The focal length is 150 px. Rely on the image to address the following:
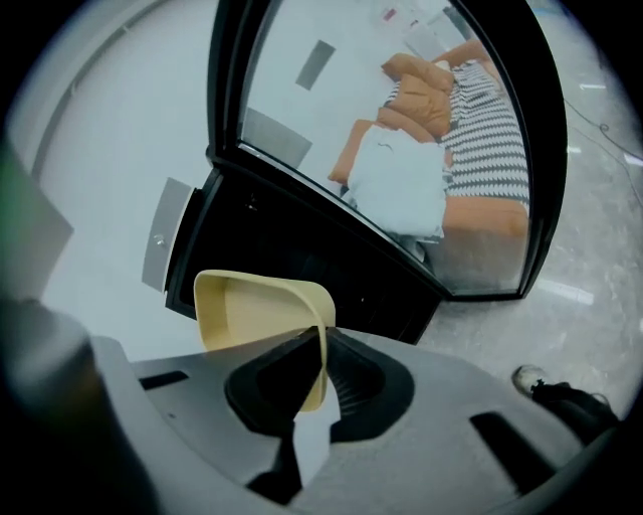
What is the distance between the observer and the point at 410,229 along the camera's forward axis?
371 millimetres

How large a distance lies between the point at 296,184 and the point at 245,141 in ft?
0.38

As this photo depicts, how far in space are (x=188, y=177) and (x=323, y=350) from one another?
0.73 metres

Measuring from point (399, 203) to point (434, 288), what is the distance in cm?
43.6

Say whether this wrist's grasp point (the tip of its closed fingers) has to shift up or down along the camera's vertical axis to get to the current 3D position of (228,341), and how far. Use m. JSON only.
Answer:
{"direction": "down", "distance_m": 0.051}

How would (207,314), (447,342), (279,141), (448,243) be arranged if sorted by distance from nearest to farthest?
(207,314)
(279,141)
(448,243)
(447,342)

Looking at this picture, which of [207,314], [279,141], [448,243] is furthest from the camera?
[448,243]

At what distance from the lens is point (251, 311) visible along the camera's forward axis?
14.6 centimetres

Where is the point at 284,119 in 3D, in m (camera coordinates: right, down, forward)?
(-0.162, -0.601, 0.527)

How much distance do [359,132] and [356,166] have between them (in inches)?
11.68

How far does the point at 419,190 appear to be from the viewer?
0.36 metres

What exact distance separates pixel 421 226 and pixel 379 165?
0.23 meters

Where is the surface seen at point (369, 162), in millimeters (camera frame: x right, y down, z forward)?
(156, -305, 442)

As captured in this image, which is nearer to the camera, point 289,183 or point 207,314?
point 207,314

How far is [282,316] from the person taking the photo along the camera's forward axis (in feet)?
0.45

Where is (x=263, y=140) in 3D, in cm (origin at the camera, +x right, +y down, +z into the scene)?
(-9.2, -18.4, 20.0)

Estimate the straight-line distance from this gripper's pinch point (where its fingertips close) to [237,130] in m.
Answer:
0.28

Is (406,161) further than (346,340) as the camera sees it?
Yes

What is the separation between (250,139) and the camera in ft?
0.65

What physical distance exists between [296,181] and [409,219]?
30.2cm

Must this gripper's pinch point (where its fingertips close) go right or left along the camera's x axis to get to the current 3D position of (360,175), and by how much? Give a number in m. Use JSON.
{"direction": "right", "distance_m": 0.130}

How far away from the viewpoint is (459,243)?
1.172ft

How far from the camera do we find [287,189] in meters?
0.26

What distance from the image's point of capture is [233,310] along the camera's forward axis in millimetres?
151

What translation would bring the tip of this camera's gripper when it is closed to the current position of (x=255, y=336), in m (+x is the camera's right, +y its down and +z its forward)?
(-0.065, 0.035, 0.040)

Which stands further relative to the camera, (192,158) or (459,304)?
(459,304)

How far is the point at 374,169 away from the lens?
0.42 m
